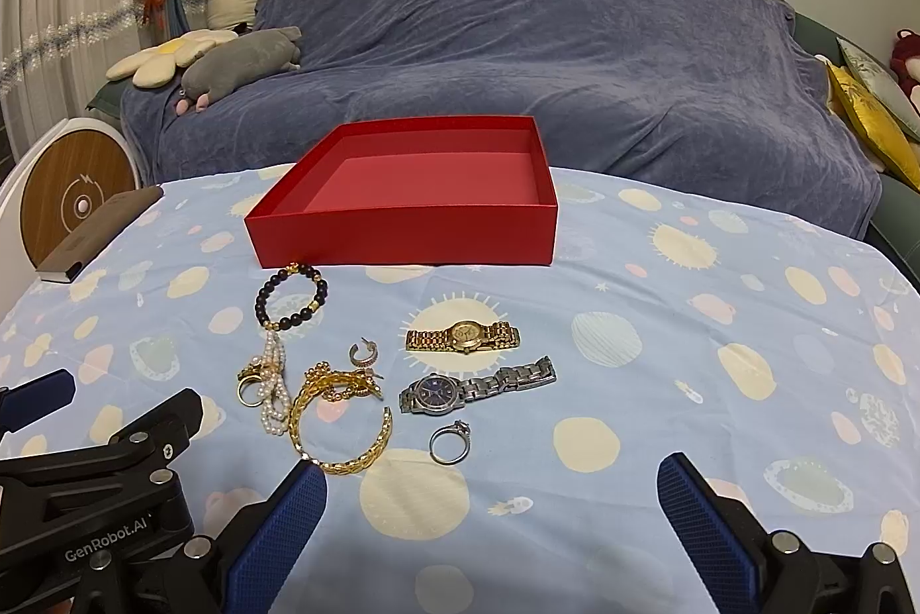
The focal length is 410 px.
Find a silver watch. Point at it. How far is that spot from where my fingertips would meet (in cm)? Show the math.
Where the fingertips would meet: at (491, 451), depth ≈ 12.9 cm
Silver watch: at (475, 390), depth ≈ 21.9 cm
Forward = object depth − fingertip depth = 21.9 − 12.9 = 9.0 cm
Right of the fingertips ≈ -0.8 cm
Down from the fingertips ≈ -0.9 cm
Distance = √(forward² + right² + down²) = √(9.0² + (-0.8)² + (-0.9)²) = 9.1 cm
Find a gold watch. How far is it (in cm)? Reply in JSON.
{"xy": [463, 336], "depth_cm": 24.5}
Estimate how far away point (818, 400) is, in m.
0.214
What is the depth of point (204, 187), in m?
0.431
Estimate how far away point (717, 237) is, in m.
0.351
